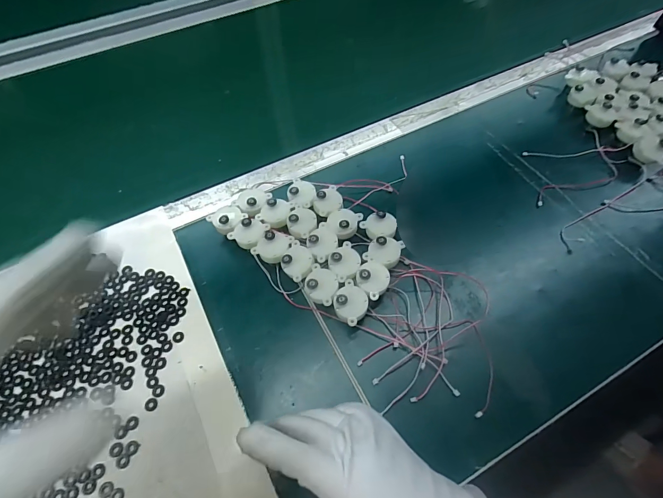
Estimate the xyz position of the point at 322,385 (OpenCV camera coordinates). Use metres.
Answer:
(-0.008, 0.121, 0.317)

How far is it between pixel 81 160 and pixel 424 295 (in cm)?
114.9

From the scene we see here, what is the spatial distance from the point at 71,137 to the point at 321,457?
1171 millimetres

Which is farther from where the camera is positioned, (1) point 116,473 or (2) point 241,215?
(2) point 241,215

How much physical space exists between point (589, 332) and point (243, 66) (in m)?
1.034

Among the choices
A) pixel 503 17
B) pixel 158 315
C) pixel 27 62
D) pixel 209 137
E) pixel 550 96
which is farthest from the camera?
pixel 503 17

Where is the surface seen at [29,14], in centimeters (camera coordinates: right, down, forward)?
(-74.2, -57.7, 87.4)

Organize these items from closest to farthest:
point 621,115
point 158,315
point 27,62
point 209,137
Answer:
point 158,315 → point 621,115 → point 27,62 → point 209,137

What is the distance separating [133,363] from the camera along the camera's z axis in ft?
1.079

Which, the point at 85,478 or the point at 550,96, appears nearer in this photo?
the point at 85,478

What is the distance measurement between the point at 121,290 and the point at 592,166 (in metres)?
0.550

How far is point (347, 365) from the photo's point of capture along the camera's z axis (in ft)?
1.057

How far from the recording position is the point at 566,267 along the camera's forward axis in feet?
1.202

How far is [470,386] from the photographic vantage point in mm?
308

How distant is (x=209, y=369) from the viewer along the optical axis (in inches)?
12.77

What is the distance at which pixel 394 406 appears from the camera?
0.989 feet

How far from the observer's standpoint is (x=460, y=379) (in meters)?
0.312

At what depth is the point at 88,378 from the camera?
1.061 feet

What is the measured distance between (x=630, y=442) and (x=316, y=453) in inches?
38.64

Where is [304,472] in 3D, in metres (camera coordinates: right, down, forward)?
(-0.018, 0.145, 0.230)

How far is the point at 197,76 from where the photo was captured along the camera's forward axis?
3.332 feet

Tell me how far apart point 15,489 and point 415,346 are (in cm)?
34.0
